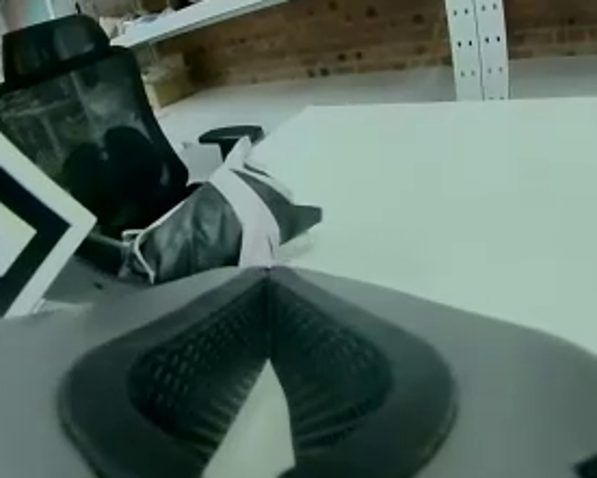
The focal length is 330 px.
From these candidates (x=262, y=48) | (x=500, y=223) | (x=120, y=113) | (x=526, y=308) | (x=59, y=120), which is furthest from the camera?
(x=262, y=48)

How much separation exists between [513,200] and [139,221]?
1.015 m

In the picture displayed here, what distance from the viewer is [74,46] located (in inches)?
28.86

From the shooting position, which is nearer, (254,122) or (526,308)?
(526,308)

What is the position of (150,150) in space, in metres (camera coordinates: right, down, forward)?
(-0.489, -0.267, 0.985)

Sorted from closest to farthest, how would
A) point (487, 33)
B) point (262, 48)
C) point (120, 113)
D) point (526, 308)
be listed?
1. point (526, 308)
2. point (487, 33)
3. point (120, 113)
4. point (262, 48)

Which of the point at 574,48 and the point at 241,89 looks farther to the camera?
the point at 241,89

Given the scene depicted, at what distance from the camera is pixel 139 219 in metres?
1.003

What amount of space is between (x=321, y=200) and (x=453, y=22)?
0.456 meters

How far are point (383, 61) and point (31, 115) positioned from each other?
1.284 m

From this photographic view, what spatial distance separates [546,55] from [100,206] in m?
1.565

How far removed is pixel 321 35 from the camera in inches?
48.29

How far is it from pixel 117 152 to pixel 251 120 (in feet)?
1.552

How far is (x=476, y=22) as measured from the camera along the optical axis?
1.510ft

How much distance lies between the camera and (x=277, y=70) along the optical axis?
1.464 meters

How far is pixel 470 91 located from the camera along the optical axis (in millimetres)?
553

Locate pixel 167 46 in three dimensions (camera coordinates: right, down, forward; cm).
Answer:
(-86.6, -119.9, 175.0)

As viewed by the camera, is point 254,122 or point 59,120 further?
point 254,122

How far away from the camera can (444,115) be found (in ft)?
1.326

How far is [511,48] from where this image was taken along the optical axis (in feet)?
3.001

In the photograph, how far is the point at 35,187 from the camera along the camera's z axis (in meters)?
0.080

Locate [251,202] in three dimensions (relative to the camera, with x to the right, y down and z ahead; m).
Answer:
(-0.029, -0.022, 0.208)

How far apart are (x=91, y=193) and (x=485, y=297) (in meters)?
0.993
